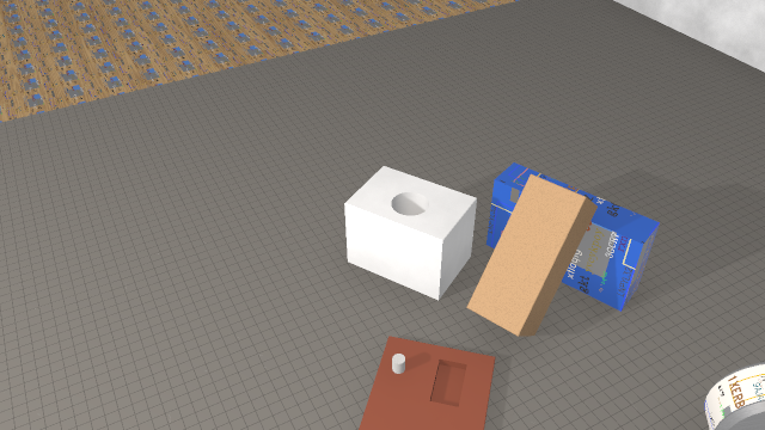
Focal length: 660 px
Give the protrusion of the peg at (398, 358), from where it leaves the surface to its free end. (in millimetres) 12 millimetres
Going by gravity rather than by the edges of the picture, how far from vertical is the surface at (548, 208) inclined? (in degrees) 42°
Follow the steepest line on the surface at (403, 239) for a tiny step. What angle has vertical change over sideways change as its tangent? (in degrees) 90°
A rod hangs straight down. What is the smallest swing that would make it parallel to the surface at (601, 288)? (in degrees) 0°
